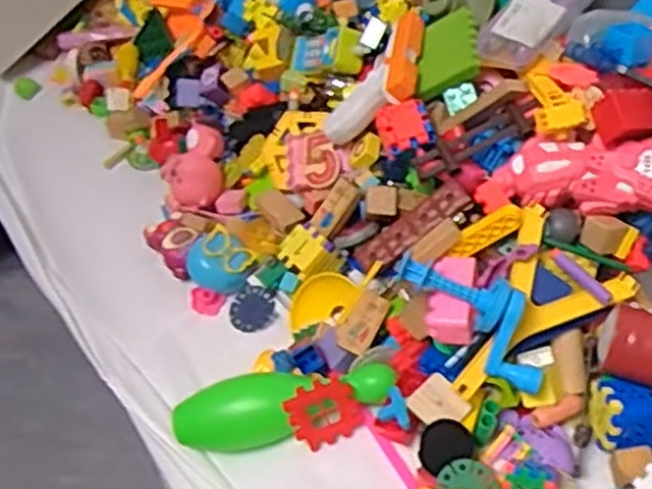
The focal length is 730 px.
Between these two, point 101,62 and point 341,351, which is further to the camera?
point 101,62

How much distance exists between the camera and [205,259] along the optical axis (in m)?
0.829

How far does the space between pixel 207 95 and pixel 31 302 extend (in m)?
0.650

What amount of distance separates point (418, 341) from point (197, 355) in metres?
0.252

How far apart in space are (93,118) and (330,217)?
0.530 m

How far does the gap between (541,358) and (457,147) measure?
0.732 feet

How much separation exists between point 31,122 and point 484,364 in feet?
2.850

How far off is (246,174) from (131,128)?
260 mm

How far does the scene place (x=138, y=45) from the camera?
3.776ft

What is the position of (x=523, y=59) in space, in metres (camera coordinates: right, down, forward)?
(0.194, -0.180, 0.693)

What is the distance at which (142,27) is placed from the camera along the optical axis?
1.167m

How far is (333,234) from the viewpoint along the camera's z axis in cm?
76.4

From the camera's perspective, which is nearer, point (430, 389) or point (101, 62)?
point (430, 389)

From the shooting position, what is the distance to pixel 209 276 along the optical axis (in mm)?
833

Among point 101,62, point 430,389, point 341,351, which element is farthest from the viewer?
point 101,62

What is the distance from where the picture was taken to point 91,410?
1284 millimetres

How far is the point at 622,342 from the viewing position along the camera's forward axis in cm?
58.9

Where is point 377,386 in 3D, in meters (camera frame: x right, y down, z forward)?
(0.051, 0.131, 0.682)

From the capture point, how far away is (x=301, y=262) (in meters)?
0.768

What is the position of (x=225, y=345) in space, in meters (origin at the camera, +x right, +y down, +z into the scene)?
(-0.103, 0.107, 0.807)

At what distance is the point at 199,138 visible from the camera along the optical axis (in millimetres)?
898

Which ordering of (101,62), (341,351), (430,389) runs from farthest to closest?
(101,62)
(341,351)
(430,389)
